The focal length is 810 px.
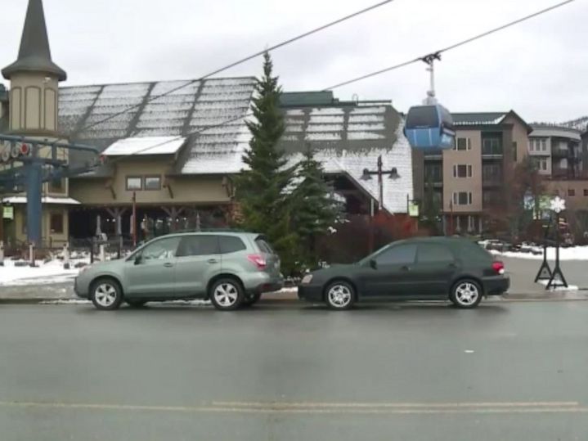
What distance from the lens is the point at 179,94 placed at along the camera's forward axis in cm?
5627

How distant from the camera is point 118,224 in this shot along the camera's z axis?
48.4m

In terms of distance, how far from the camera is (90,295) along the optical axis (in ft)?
58.0

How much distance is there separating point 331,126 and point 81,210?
1703 cm

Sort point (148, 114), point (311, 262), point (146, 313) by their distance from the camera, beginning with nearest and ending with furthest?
point (146, 313)
point (311, 262)
point (148, 114)

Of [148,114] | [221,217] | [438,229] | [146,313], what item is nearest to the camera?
[146,313]

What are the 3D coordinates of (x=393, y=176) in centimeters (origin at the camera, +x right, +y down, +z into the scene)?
(368, -163, 2969)

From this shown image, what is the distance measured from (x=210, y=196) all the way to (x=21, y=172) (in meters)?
11.9

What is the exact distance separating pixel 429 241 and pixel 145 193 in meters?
34.3

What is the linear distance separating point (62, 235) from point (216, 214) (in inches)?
516

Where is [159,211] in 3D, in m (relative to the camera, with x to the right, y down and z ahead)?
(-8.60, -0.58, 52.03)

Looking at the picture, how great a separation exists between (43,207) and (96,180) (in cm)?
401

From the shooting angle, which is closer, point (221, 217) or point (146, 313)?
point (146, 313)

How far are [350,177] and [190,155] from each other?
34.1 feet

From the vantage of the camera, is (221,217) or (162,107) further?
(162,107)

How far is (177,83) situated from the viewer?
5706 centimetres

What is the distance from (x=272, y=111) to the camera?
24069 mm

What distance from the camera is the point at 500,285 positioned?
17.0 m

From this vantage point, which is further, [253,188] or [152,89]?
[152,89]

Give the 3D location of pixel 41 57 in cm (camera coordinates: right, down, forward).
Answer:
(-1442, -929, 4645)

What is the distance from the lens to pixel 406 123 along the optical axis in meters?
18.2

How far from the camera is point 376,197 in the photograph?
44466mm

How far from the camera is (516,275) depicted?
25.8m
